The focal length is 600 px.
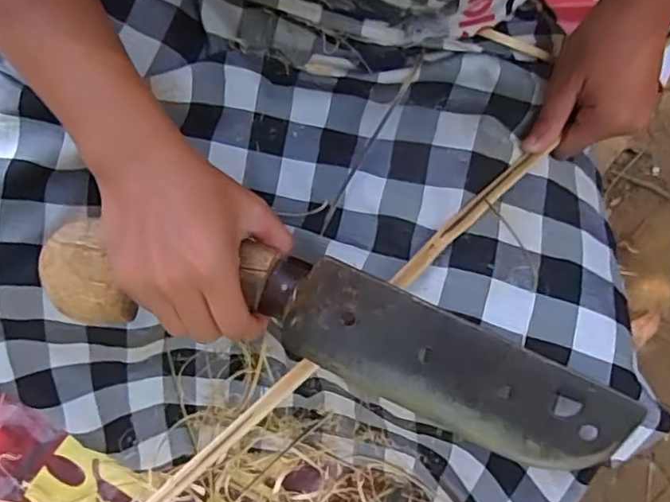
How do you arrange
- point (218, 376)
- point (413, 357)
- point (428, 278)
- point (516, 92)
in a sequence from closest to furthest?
point (413, 357) < point (428, 278) < point (516, 92) < point (218, 376)

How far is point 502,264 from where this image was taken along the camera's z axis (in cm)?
40.1

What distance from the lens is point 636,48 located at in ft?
1.356

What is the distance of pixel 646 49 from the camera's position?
0.414 meters

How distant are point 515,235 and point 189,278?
8.79 inches

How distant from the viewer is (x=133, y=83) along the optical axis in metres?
0.348

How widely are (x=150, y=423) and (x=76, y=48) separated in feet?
1.065

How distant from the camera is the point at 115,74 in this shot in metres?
0.346

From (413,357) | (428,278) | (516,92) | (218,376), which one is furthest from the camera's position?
(218,376)

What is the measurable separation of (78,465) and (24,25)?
391mm

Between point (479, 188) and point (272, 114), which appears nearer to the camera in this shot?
point (479, 188)

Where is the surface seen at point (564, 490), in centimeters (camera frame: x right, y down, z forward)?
(15.2, 16.0, 40.4)

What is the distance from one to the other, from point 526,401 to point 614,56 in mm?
238

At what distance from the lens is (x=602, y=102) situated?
42.3 cm

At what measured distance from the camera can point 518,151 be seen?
0.438 metres

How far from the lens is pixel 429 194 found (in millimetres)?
434

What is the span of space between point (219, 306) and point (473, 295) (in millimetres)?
169

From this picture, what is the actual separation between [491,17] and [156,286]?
0.968ft

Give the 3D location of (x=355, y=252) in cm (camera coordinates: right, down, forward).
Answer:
(1.5, 0.1, 42.9)

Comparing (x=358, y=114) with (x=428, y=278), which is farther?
(x=358, y=114)

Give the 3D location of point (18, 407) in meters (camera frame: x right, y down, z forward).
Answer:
(-0.297, 0.148, 0.548)

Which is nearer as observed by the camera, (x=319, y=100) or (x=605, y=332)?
(x=605, y=332)

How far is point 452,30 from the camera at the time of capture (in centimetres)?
42.9
